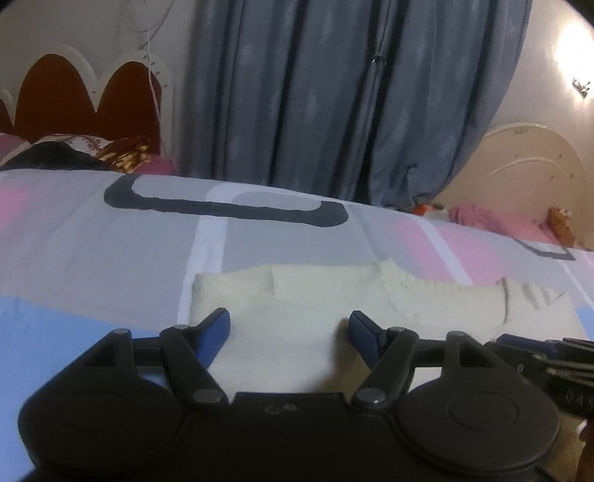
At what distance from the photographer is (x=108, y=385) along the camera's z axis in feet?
0.183

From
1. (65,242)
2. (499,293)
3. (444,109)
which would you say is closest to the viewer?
(65,242)

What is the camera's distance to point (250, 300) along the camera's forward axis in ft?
0.518

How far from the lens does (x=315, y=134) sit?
3.298ft

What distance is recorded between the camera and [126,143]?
87.8 centimetres

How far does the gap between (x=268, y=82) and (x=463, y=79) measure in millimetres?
814

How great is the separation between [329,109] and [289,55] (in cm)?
26.8

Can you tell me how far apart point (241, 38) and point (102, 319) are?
1.001m

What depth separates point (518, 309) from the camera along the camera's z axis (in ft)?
0.635

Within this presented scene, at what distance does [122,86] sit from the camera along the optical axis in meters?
0.826

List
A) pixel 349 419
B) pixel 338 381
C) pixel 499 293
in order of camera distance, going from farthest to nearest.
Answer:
pixel 499 293 → pixel 338 381 → pixel 349 419

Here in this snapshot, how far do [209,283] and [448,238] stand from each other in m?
0.255

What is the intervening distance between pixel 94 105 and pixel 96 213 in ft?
3.676

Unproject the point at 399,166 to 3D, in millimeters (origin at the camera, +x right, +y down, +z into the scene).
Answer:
(447, -365, 1030)

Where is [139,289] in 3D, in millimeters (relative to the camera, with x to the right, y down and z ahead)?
(-91, 20, 148)

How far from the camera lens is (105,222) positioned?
18.9cm

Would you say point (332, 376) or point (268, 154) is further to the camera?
point (268, 154)

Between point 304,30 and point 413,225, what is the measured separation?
2.911ft

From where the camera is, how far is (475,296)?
0.655 feet

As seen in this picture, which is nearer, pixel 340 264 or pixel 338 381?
pixel 338 381

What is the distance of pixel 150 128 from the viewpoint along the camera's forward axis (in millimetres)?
943

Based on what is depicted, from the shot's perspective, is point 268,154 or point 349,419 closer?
point 349,419

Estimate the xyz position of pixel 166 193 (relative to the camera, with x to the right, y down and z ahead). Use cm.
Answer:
(-11.8, -6.0, 24.1)
